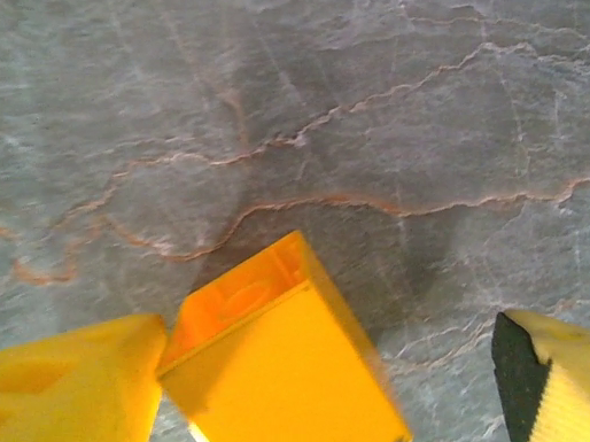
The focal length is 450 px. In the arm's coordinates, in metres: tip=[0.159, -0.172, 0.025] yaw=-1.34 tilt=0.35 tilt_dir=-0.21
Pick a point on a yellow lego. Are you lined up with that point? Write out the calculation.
Yellow lego: pixel (279, 363)
Going straight down, the gripper lands at: (325, 335)
Offset right in the picture ≈ -0.010 m
Offset up in the picture ≈ 0.003 m
Picture right, in the arm's axes = (cos(yaw), sin(yaw)) = (cos(-1.34), sin(-1.34)) = (0.229, -0.973)
Picture up, in the arm's axes = (-sin(yaw), cos(yaw)) = (0.973, 0.229)
Move = offset right × picture right + offset up × picture up = -0.010 × (0.229, -0.973) + 0.003 × (0.973, 0.229) = (0.001, 0.010) m
Goal = tip + move = (0.159, -0.172) + (0.001, 0.010) = (0.160, -0.162) m
Length of the move = √(0.001² + 0.010²) = 0.010 m
Lined up (within 0.02 m)? 0.010 < 0.02, so yes
